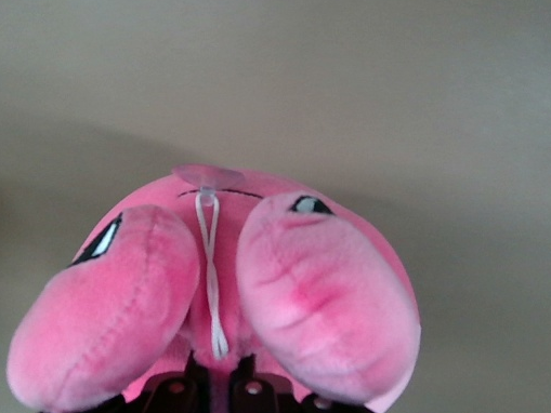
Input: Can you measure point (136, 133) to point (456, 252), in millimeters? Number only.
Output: 300
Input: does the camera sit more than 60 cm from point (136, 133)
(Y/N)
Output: N
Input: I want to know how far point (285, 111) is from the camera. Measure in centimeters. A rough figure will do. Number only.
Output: 35
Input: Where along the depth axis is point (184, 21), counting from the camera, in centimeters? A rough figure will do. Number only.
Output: 33
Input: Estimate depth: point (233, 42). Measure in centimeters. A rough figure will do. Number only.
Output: 33
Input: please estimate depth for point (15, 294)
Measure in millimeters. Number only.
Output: 397
